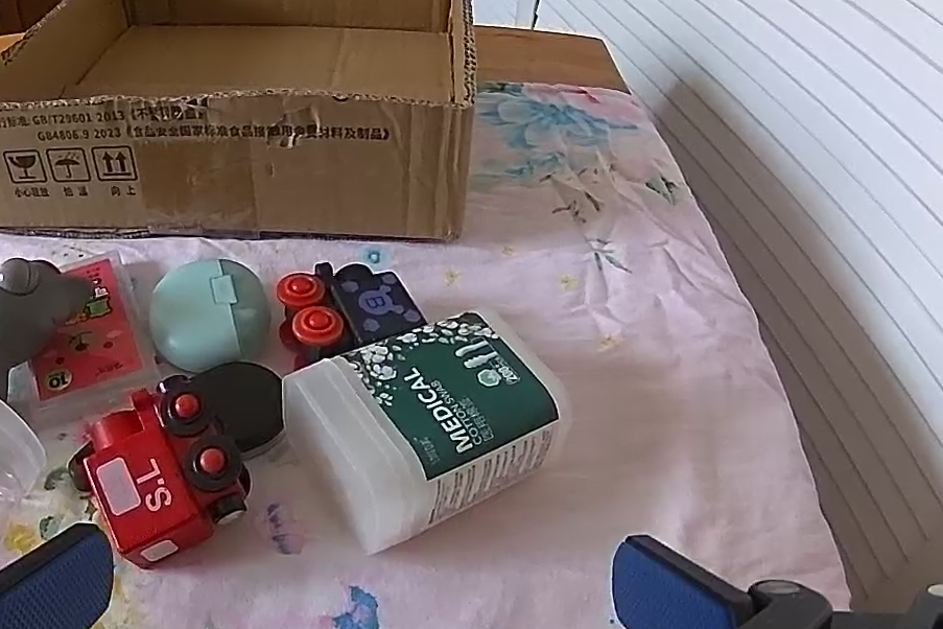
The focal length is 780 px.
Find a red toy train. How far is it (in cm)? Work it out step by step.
Pixel: (162, 471)
Edges: (121, 409), (203, 541)
Size in the image = √((203 - 121)² + (541 - 409)²) = 155 px
Actual size ≈ 5.2 cm
Distance from the camera = focal length · actual size / size in the image = 780 · 5.2 / 155 = 26.2 cm
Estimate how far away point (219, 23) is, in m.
0.532
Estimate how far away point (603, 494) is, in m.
0.276
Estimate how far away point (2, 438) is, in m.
0.242
